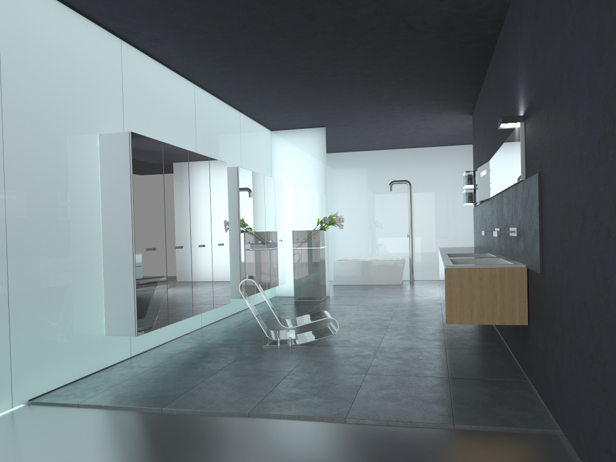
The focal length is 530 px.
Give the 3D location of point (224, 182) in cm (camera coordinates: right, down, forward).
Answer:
(-129, -75, 833)

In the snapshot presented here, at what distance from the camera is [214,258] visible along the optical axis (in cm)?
783

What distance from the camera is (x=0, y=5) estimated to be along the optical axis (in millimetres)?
4589

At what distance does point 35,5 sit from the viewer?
16.4 ft

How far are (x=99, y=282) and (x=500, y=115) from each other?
5140 mm

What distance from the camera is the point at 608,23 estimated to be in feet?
8.47

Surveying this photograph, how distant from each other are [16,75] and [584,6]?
446 cm

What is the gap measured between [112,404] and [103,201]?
2297 millimetres

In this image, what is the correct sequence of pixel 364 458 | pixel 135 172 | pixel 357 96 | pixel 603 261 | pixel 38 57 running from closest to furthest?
1. pixel 603 261
2. pixel 364 458
3. pixel 38 57
4. pixel 135 172
5. pixel 357 96

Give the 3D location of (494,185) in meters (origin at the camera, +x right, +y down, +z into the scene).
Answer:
(2.47, -0.60, 7.07)

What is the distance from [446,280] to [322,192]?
7.05 m

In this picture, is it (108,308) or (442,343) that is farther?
(442,343)

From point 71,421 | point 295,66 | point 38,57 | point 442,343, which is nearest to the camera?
point 71,421

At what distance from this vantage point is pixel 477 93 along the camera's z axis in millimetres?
9375

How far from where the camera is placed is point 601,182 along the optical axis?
272 cm

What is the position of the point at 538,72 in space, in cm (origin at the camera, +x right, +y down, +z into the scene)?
(183, -125, 426)

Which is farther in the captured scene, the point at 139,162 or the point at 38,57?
the point at 139,162

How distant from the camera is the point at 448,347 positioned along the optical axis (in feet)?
21.2

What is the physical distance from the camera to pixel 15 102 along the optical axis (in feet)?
15.4

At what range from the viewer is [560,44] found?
3540 mm

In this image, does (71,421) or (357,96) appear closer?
(71,421)

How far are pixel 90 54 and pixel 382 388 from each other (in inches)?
180

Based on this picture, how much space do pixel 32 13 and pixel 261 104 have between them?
16.7 ft
